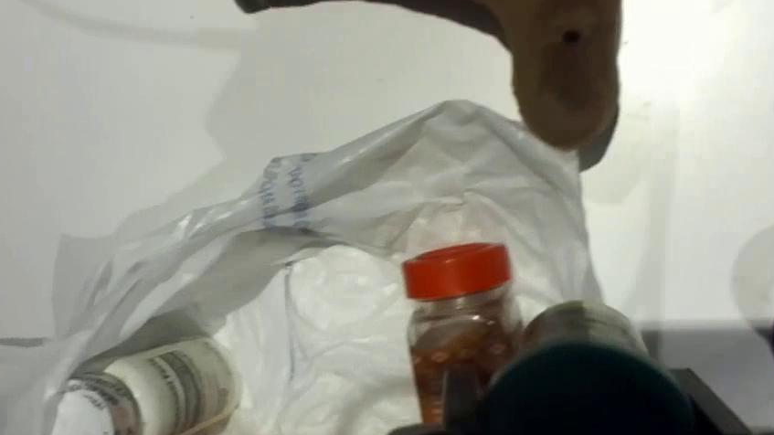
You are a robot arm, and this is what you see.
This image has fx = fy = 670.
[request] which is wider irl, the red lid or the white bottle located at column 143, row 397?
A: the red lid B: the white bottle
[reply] B
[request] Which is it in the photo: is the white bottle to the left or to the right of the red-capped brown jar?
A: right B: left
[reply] B
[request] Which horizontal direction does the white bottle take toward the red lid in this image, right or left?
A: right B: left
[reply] A
